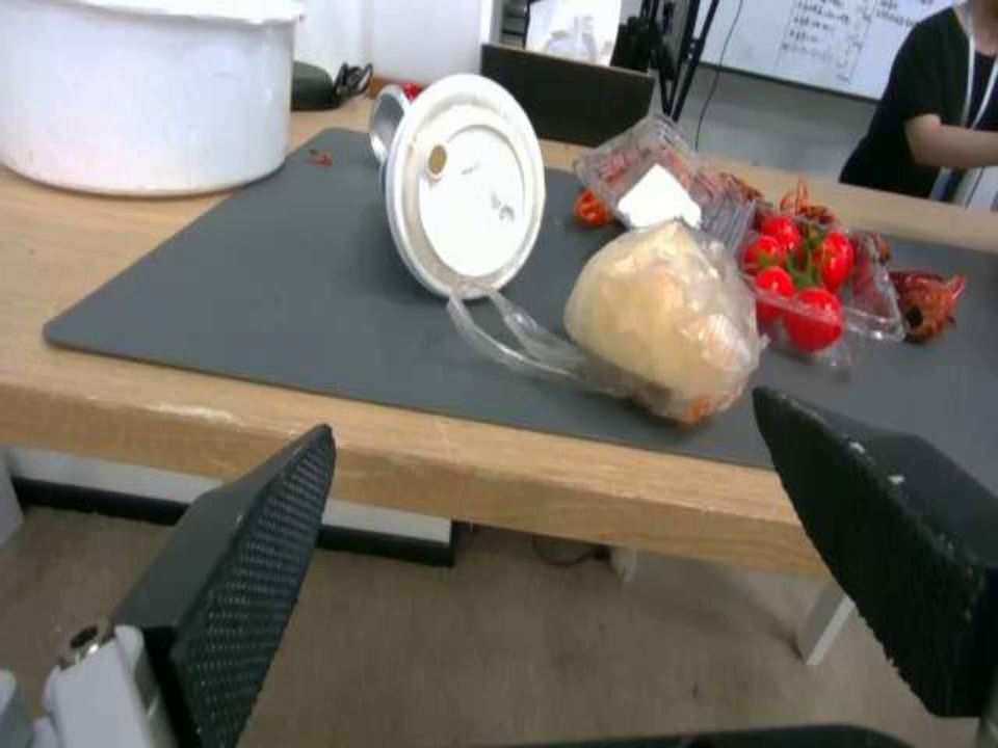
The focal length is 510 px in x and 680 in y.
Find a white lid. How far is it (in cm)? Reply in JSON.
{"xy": [466, 164], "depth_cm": 26.1}
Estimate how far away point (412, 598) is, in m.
1.031
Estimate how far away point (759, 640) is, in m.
1.112
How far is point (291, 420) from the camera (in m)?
0.199
